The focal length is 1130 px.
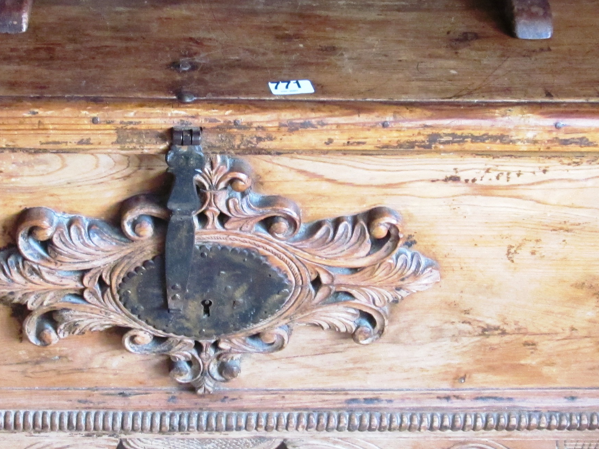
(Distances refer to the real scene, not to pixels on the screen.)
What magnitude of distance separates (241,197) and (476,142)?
8.2 inches

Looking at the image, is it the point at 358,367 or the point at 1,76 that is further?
the point at 358,367

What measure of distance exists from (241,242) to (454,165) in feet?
0.67

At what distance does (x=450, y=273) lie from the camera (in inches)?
43.4

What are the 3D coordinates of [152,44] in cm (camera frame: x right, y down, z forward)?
(-13, -16, 102)

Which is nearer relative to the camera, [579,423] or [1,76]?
[1,76]

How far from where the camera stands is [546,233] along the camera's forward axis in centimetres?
108

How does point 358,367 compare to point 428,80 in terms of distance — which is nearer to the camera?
point 428,80

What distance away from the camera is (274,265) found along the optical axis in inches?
41.4

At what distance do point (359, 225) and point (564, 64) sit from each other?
24 cm

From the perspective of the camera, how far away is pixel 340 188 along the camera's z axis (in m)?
1.03

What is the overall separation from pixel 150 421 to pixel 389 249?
1.07 feet

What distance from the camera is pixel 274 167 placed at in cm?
101

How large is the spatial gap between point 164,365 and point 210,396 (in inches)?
2.5

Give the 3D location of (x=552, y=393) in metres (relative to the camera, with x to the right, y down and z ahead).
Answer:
(0.26, 0.18, 1.21)

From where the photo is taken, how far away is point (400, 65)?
1.02 meters

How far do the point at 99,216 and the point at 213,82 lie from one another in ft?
0.55

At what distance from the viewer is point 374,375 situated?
1190 mm

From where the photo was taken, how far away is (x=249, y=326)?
3.61 ft

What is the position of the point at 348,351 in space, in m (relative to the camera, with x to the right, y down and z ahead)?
(0.05, 0.13, 1.17)

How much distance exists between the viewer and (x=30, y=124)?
3.04ft
